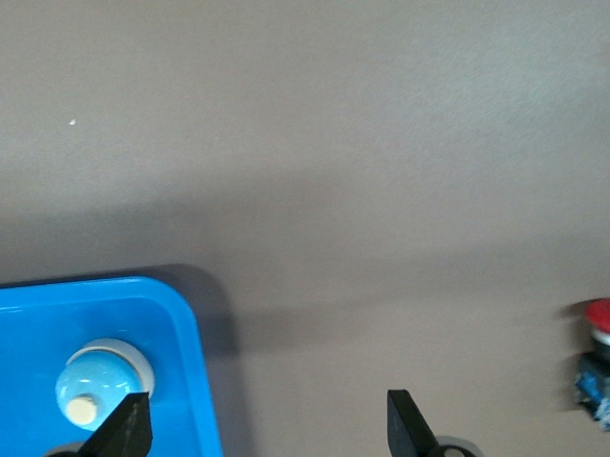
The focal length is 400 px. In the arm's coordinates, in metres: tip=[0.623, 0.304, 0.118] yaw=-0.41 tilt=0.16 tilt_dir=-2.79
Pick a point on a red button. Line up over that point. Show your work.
Red button: at (606, 312)
Where the gripper would land: (297, 298)
Offset right in the image ≈ 0.193 m
Offset up in the image ≈ 0.000 m
Image right, in the arm's axes = (cos(yaw), sin(yaw)) = (cos(-0.41), sin(-0.41)) = (0.917, -0.399)
Image up, in the arm's axes = (-sin(yaw), cos(yaw)) = (0.399, 0.917)
Move = offset right × image right + offset up × image up = 0.193 × (0.917, -0.399) + 0.000 × (0.399, 0.917) = (0.177, -0.077) m
Target = tip + move = (0.623, 0.304) + (0.177, -0.077) = (0.800, 0.227) m
Length of the move = √(0.177² + (-0.077)²) = 0.193 m
Already lined up (within 0.02 m)? 0.193 ≥ 0.02, so no
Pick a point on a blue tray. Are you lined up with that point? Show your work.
Blue tray: at (20, 333)
Where the gripper would land: (297, 298)
Offset right in the image ≈ -0.211 m
Offset up in the image ≈ -0.031 m
Image right, in the arm's axes = (cos(yaw), sin(yaw)) = (cos(-0.41), sin(-0.41)) = (0.917, -0.399)
Image up, in the arm's axes = (-sin(yaw), cos(yaw)) = (0.399, 0.917)
Move = offset right × image right + offset up × image up = -0.211 × (0.917, -0.399) + (-0.031) × (0.399, 0.917) = (-0.206, 0.056) m
Target = tip + move = (0.623, 0.304) + (-0.206, 0.056) = (0.417, 0.360) m
Length of the move = √((-0.206)² + 0.056²) = 0.213 m
Lined up (within 0.02 m)? 0.213 ≥ 0.02, so no
